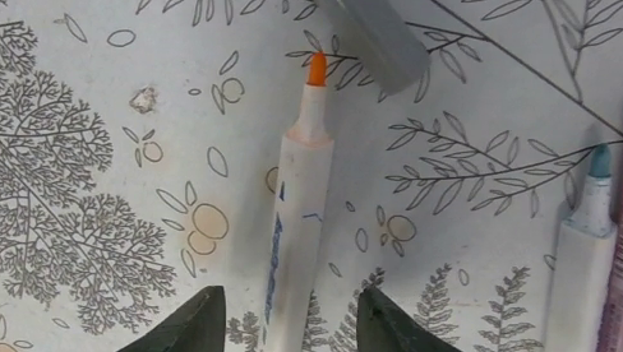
From the camera's viewpoint, the closer of pixel (119, 216) and the grey cap seen at (369, 23) is the grey cap seen at (369, 23).
The direct distance between the grey cap seen at (369, 23) and pixel (558, 322) works out to nine centimetres.
The range from the camera to pixel (261, 255) is fifteen centimetres.
Pixel (535, 268) is at a depth of fifteen centimetres.
Checking pixel (481, 339) against pixel (381, 300), the farther from the camera turns out to be pixel (481, 339).
Pixel (481, 339) lies at a distance from pixel (535, 268) of about three centimetres.
